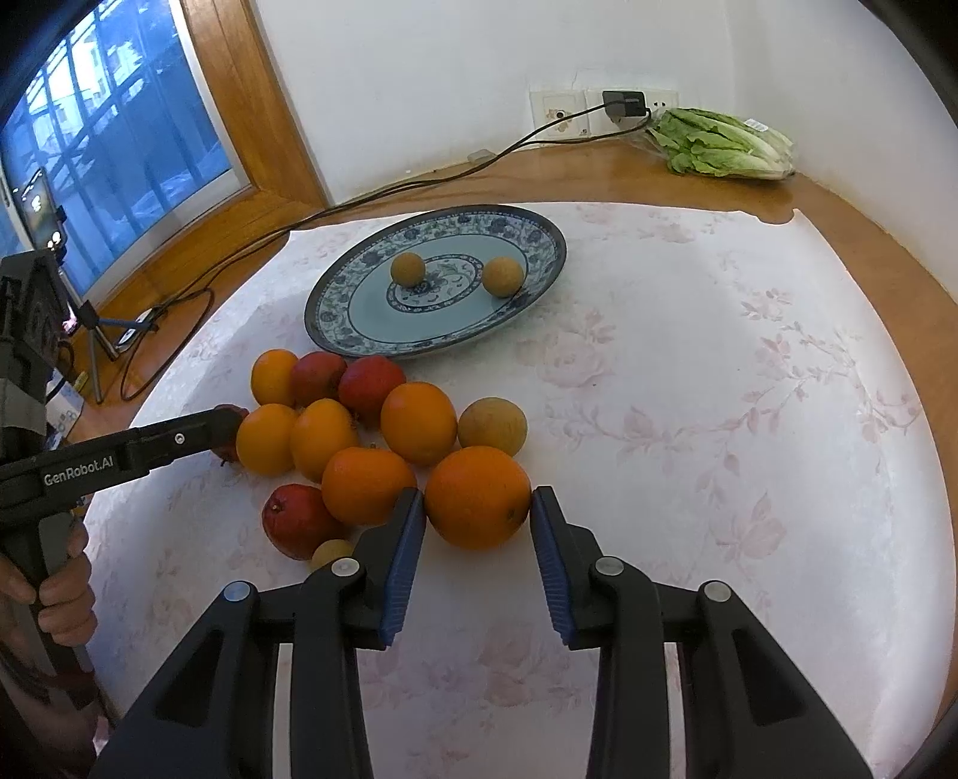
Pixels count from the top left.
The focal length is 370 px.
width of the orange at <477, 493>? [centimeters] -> roughly 3.4 cm
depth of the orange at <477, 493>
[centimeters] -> roughly 10.9 cm
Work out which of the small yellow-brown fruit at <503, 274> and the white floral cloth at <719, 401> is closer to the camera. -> the white floral cloth
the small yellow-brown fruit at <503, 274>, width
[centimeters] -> roughly 2.3 cm
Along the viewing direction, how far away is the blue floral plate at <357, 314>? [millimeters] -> roughly 229 mm
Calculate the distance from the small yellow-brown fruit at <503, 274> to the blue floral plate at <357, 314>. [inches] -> roughly 4.0 in
